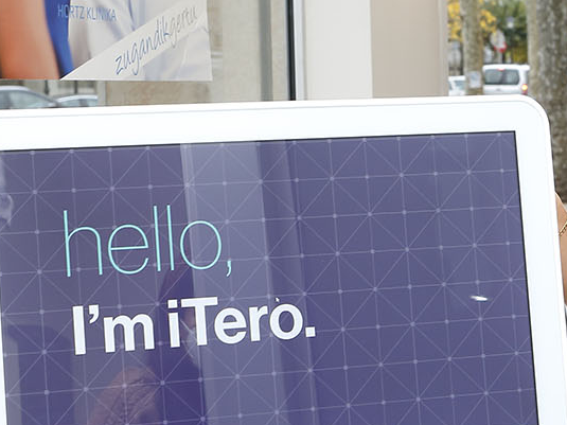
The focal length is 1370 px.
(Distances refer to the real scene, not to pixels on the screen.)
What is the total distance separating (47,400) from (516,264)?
421mm

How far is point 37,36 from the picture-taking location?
7.13ft

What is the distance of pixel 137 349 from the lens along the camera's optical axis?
1.11m

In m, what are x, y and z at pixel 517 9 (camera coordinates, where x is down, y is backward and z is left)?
(-0.55, -3.69, -0.64)

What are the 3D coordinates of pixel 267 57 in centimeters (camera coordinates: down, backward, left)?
(-35, -305, 4)

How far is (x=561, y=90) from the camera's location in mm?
3729

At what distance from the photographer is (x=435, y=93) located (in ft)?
11.2

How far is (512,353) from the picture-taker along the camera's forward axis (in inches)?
47.3

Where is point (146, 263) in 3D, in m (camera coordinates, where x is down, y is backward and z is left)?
(0.04, -1.11, 0.11)

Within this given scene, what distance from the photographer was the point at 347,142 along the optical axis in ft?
3.86

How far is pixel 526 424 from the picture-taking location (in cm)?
120

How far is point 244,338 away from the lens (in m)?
1.14

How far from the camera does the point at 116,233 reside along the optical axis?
3.62 feet
